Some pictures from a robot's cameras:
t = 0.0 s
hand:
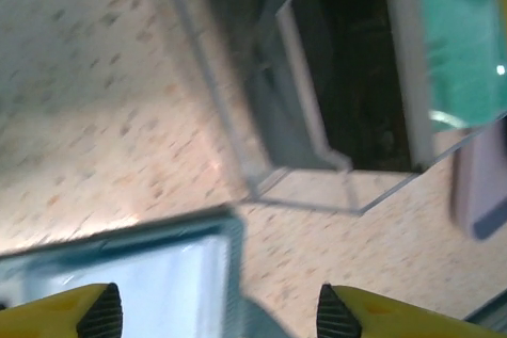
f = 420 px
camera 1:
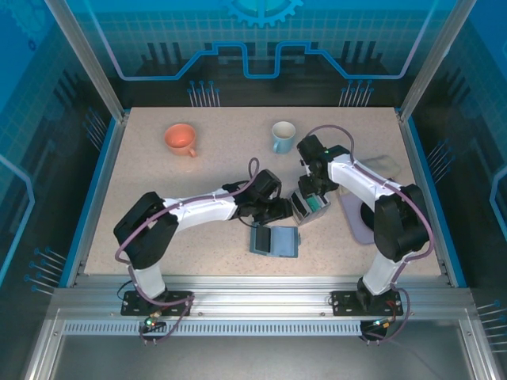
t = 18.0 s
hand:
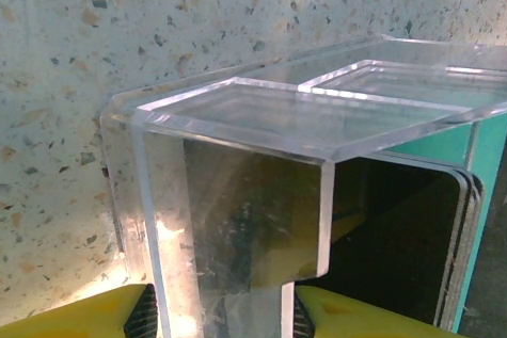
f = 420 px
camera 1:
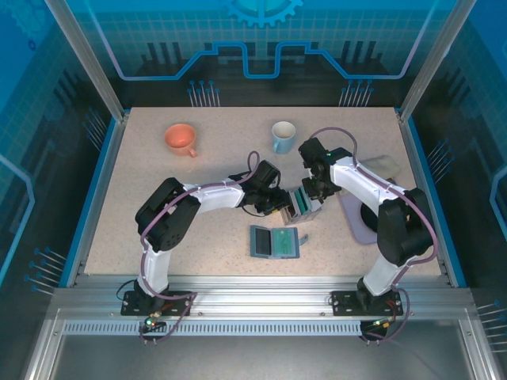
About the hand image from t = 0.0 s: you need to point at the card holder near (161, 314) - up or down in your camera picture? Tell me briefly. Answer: Down.
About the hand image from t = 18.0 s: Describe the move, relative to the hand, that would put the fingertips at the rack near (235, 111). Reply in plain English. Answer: 0.1 inches to the right, 1.6 inches up and 0.6 inches forward, gripper frame.
